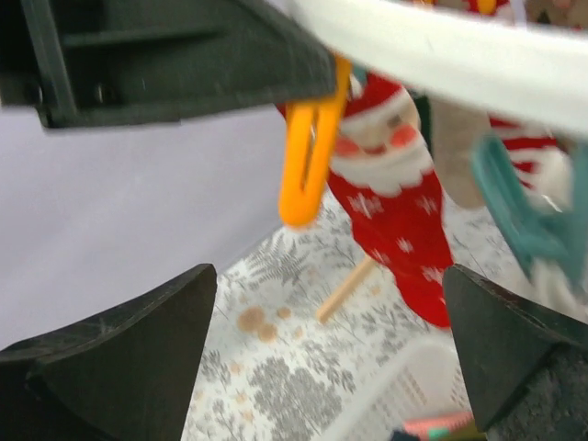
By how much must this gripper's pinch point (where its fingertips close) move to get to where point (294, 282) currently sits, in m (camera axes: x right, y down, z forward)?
(-0.011, 0.081, 0.502)

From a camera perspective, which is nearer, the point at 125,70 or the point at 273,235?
the point at 125,70

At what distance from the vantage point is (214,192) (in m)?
0.687

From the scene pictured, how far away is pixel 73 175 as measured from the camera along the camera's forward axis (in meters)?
0.558

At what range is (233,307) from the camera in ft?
2.164

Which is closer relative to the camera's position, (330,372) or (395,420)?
(395,420)

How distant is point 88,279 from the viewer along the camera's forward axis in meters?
0.641

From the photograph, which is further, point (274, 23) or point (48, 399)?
point (274, 23)

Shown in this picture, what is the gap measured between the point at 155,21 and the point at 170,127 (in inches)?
19.40

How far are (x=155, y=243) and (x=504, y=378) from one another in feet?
2.110

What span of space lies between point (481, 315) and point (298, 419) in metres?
0.458

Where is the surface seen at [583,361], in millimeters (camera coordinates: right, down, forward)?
(50, 24, 63)

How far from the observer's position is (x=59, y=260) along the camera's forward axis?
0.603 meters

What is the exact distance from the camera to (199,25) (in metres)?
0.125

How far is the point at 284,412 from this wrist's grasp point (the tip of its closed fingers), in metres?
0.434

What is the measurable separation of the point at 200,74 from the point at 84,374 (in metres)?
0.091

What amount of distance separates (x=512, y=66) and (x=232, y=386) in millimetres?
575

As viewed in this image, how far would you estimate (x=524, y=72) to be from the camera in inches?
2.82

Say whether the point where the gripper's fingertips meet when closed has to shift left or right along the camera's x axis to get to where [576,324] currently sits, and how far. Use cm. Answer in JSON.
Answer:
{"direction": "right", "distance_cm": 5.0}

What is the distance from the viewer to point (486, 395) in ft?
0.348

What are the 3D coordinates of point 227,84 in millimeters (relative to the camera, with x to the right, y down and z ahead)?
(-20, -42, 127)

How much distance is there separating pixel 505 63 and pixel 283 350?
551 mm

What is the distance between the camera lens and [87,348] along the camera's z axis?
0.253 ft

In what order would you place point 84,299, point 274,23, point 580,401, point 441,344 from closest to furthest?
point 580,401 < point 274,23 < point 441,344 < point 84,299

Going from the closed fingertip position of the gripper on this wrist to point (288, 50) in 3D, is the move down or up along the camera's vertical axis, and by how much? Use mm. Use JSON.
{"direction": "up", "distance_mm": 71}

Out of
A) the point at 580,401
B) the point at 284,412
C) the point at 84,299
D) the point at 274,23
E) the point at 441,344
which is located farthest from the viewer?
the point at 84,299

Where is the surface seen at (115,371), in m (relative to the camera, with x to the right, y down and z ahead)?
(-0.037, 0.032, 0.086)
